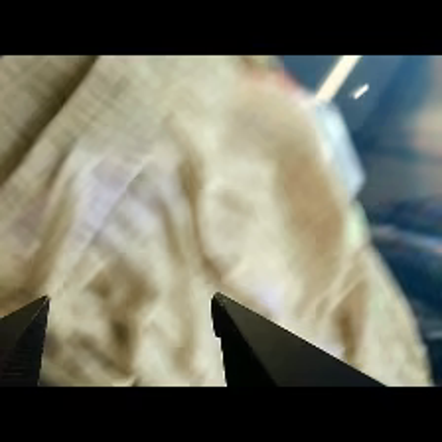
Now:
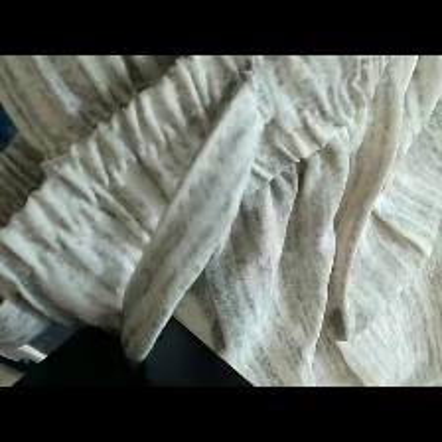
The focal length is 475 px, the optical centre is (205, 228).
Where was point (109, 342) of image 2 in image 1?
on the gripper
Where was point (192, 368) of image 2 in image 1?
on the gripper
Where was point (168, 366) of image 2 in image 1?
on the gripper
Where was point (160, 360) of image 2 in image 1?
on the gripper
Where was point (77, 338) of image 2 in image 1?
on the gripper
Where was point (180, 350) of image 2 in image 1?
on the gripper
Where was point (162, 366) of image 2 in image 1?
on the gripper
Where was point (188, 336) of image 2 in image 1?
on the gripper
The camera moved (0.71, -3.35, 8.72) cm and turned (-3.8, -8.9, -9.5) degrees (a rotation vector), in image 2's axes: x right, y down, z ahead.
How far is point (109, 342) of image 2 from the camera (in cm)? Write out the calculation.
Same point in image 1: it moves with the camera, so can't triangulate
Depth: about 12.0 cm
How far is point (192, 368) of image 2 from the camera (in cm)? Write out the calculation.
Same point in image 1: it moves with the camera, so can't triangulate
Depth: about 10.7 cm
